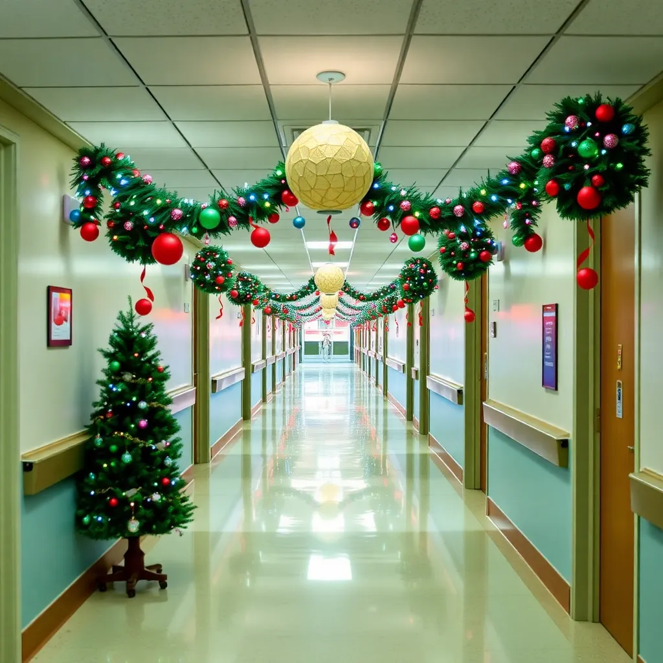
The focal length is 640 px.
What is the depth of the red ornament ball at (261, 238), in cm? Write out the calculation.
Edge pixels: (260, 226), (260, 248)
Real size ≈ 12.2 cm
Apparent size = 248 − 226 = 22 px
Distance = focal length × real size ÷ apparent size = 640 × 12.2 ÷ 22 = 354.9 cm
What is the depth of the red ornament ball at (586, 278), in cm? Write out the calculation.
Edge pixels: (586, 267), (586, 290)
Real size ≈ 10.4 cm
Apparent size = 290 − 267 = 23 px
Distance = focal length × real size ÷ apparent size = 640 × 10.4 ÷ 23 = 289.4 cm
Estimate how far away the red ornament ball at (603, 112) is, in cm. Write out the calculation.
Edge pixels: (594, 112), (614, 112)
Real size ≈ 7.9 cm
Apparent size = 614 − 594 = 20 px
Distance = focal length × real size ÷ apparent size = 640 × 7.9 ÷ 20 = 252.8 cm
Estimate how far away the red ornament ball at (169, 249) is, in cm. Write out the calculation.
Edge pixels: (167, 232), (167, 265)
Real size ≈ 17.6 cm
Apparent size = 265 − 232 = 33 px
Distance = focal length × real size ÷ apparent size = 640 × 17.6 ÷ 33 = 341.3 cm
